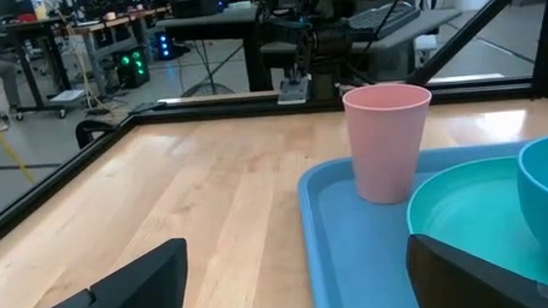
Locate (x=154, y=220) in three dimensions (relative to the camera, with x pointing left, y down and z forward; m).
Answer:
(0.131, 0.073, 0.418)

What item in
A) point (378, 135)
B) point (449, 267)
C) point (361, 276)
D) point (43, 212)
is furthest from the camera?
point (43, 212)

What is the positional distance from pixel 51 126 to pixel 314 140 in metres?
3.97

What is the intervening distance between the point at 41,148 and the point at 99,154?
319.3 centimetres

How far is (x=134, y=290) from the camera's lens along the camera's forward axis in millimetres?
71

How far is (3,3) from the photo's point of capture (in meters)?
4.05

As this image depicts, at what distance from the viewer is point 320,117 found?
680mm

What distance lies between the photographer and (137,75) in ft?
15.91

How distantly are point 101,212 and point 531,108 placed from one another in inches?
25.19

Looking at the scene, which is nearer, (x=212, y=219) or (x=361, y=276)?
(x=361, y=276)

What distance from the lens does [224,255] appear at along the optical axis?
35.0 cm

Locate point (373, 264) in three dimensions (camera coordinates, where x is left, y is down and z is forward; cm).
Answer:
(-8.1, 9.0, 31.6)

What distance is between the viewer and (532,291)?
0.07m

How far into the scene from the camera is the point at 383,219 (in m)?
0.37

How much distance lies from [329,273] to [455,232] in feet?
0.39

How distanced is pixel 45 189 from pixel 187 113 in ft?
1.01

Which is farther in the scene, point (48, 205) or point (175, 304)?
point (48, 205)

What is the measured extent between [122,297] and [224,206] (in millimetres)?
367

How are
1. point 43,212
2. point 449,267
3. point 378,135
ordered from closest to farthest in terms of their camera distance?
1. point 449,267
2. point 378,135
3. point 43,212

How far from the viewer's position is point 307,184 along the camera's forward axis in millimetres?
411

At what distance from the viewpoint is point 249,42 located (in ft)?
3.73

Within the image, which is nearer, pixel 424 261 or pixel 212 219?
pixel 424 261

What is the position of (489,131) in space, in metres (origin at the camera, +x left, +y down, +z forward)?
(-0.298, -0.030, 0.554)
